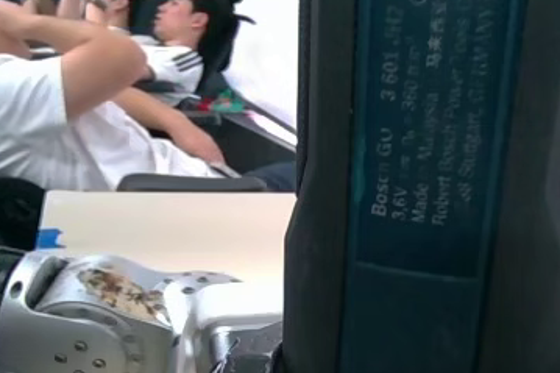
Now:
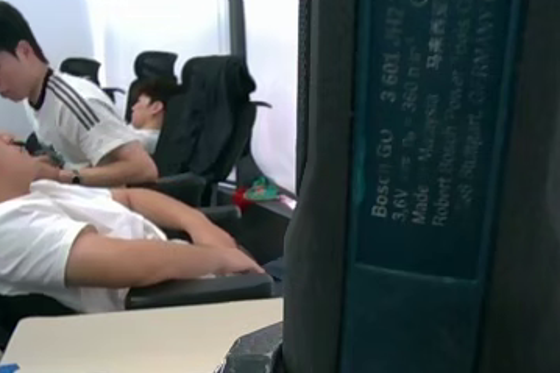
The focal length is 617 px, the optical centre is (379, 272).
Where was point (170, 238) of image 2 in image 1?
[153, 136]
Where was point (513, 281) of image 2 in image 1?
on the gripper
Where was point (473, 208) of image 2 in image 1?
on the gripper
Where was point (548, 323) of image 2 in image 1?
on the gripper
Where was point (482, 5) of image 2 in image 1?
on the gripper
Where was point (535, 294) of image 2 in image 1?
on the gripper
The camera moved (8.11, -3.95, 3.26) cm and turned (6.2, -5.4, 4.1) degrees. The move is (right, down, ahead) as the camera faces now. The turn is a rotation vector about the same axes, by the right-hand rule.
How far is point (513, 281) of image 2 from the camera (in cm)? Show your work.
Match in image 1: it moves with the camera, so can't triangulate
Depth ≈ 6.0 cm
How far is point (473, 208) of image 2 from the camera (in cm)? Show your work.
Match in image 1: it moves with the camera, so can't triangulate
Depth ≈ 5.8 cm
